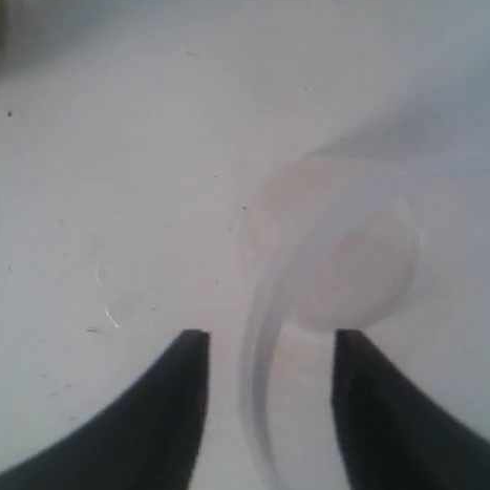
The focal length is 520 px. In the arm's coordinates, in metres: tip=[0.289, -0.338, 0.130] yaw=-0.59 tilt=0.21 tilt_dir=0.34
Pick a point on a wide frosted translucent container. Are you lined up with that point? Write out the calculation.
Wide frosted translucent container: at (348, 265)
Where the gripper would land: (233, 241)
Error right in the image ≈ 0.054 m
Error up in the image ≈ -0.013 m
Image right, in the arm's axes = (cos(yaw), sin(yaw)) = (cos(-0.59), sin(-0.59)) = (0.831, -0.556)
Image up, in the arm's axes = (-sin(yaw), cos(yaw)) = (0.556, 0.831)
Move = error right × image right + error up × image up = 0.054 × (0.831, -0.556) + (-0.013) × (0.556, 0.831) = (0.038, -0.041) m
Goal = tip + move = (0.289, -0.338) + (0.038, -0.041) = (0.327, -0.379) m
Length of the move = √(0.038² + (-0.041)²) = 0.056 m
Lined up (within 0.02 m)? 0.056 ≥ 0.02, so no
